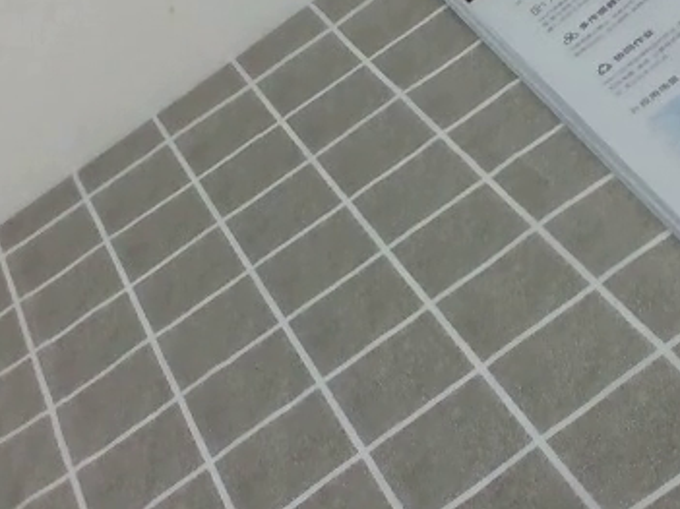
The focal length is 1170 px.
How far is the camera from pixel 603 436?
348 millimetres

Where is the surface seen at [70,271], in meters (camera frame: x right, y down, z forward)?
(-0.121, 0.008, 0.535)

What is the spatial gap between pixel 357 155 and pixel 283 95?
7.2 cm

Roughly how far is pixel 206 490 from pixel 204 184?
167mm

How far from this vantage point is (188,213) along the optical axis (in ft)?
1.713

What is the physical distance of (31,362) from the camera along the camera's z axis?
505 millimetres

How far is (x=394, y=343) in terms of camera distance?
0.413m

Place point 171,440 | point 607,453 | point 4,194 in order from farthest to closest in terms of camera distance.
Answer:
point 4,194
point 171,440
point 607,453

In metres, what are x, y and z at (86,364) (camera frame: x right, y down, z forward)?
(-0.104, 0.045, 0.487)

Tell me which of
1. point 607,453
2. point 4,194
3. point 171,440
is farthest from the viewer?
point 4,194

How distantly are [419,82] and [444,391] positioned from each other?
6.65 inches

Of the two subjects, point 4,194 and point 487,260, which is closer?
point 487,260

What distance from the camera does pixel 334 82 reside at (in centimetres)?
53.6

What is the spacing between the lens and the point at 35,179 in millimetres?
585

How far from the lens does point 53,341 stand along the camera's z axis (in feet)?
1.668

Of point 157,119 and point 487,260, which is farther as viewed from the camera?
point 157,119

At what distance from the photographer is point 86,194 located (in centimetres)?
57.1

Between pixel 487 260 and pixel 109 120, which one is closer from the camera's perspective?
pixel 487 260

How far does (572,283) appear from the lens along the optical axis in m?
0.392

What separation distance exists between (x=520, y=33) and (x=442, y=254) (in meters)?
0.116

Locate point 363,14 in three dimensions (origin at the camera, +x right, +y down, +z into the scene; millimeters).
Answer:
(11, -115, 561)

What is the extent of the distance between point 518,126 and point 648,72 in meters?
0.054

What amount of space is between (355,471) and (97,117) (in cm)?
26.9
